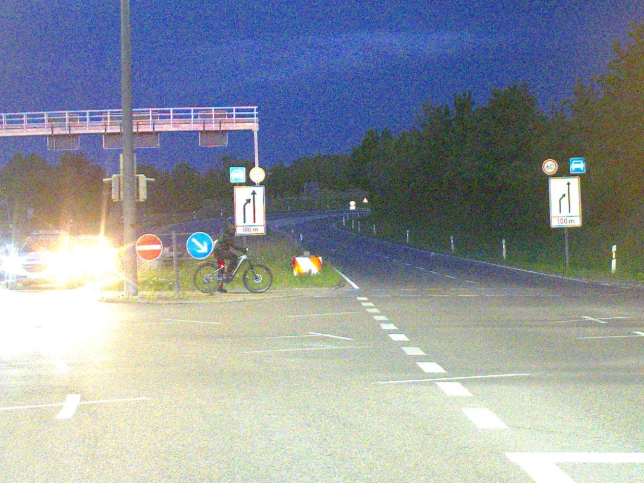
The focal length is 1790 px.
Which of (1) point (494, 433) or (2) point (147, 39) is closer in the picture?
(1) point (494, 433)

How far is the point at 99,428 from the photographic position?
14.1 m

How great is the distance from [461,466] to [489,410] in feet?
12.9

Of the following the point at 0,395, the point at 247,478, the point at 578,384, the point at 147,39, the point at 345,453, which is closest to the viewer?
the point at 247,478

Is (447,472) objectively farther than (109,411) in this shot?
No

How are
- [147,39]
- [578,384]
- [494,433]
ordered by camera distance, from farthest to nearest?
[147,39]
[578,384]
[494,433]

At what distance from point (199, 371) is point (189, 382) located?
1515mm

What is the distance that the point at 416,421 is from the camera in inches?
581

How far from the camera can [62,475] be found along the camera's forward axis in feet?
37.4

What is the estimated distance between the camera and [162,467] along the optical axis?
461 inches

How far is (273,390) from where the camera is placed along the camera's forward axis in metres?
17.8

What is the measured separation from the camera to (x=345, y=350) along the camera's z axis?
23.9 meters

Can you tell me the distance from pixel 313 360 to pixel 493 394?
4856mm

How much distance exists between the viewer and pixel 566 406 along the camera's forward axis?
16212mm

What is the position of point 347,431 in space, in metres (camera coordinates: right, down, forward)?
(0.20, 1.48, 13.97)

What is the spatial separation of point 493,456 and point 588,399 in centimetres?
453

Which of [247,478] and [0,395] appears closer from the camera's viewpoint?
[247,478]

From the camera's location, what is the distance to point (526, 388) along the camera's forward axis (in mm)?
18006

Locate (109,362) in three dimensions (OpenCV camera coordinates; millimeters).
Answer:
(-2575, 1457, 21665)

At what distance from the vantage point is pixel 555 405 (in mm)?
16208

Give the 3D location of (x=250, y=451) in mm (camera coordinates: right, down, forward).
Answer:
(-505, 1480, 12626)

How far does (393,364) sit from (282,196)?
51.7 metres

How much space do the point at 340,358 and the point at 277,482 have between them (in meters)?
11.1
